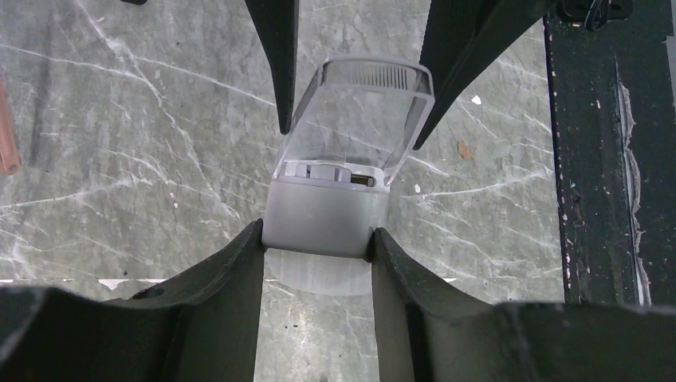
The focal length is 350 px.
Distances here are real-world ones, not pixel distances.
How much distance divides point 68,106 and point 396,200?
0.331 m

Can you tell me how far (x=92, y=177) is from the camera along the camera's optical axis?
1.061 feet

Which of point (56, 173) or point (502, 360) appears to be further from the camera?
point (56, 173)

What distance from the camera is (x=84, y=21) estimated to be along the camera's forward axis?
34.2 centimetres

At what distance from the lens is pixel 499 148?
0.329m

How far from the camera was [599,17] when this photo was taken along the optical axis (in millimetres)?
339

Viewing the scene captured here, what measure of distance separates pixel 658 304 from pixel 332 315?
0.964 ft

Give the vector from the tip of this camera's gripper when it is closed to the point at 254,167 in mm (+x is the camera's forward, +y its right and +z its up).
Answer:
(176, -72, 42)

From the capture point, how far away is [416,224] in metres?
0.320

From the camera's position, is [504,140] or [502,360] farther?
[504,140]

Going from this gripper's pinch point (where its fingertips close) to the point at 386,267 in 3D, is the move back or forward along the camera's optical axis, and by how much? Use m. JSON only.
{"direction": "back", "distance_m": 0.047}

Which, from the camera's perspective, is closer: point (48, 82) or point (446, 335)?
point (446, 335)

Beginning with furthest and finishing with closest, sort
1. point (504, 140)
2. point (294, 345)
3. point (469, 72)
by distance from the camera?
1. point (504, 140)
2. point (294, 345)
3. point (469, 72)

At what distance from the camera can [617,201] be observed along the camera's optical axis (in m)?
0.322

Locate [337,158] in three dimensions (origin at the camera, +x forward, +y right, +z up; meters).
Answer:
(0.136, 0.000, 0.014)

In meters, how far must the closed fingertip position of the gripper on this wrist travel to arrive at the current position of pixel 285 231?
0.030

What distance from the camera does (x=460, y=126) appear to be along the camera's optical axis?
0.331m

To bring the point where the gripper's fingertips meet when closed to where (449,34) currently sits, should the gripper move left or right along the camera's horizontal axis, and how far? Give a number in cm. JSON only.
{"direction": "right", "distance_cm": 4.5}

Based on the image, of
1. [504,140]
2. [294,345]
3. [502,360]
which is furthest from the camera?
[504,140]

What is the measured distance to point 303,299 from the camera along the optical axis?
12.24 inches

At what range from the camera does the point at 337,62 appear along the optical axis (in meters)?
0.111

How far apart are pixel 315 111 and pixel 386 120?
0.085ft

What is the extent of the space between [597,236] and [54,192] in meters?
0.512

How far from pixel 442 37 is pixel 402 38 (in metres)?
0.238

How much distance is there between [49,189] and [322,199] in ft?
1.091

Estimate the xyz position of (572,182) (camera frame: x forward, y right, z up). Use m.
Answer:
(0.325, 0.225, 0.010)

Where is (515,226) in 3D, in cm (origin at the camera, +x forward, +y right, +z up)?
(32.0, 16.7, -3.1)
